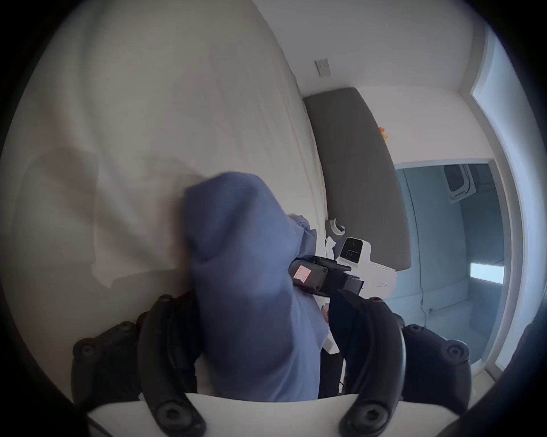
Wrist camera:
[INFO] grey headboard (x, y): (364, 178)
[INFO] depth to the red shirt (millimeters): not visible
